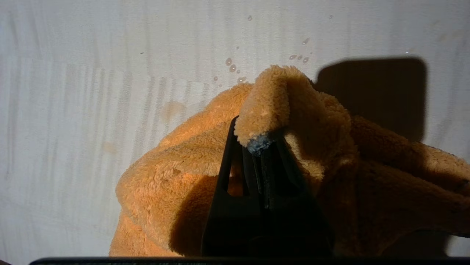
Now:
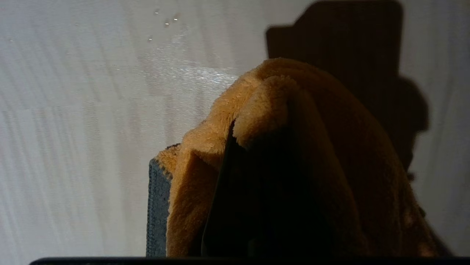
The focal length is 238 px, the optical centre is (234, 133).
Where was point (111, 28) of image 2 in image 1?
[368, 26]
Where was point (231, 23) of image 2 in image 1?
out of view
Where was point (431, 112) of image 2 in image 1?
out of view
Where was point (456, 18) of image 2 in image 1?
out of view
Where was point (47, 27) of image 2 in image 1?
[295, 10]
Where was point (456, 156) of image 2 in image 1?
out of view
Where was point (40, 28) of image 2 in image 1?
[287, 10]
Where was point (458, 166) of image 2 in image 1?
out of view
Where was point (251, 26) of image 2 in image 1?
out of view
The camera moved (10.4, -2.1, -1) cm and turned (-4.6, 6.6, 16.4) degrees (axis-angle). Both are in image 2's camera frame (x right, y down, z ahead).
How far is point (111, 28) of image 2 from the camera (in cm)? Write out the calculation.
Same point in image 1: (368, 26)
Lens distortion: small
Corrected for the turn = (368, 26) rotated by (4.6, -6.6, -16.4) degrees = (302, -22)
Shift in x = 302 - 111 = 191 px
Pixels from centre = 302 - 234 = 68 px
Depth = (focal length * move right - pixels from centre * move ahead) / shift = (238 * 10.4 - 68 * (-1)) / 191 = (2475.2 - (-68)) / 191 = 2543.2 / 191 = 13.3 cm
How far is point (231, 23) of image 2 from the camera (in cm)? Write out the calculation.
Same point in image 1: out of view, so can't triangulate
Depth by eye: about 12.5 cm
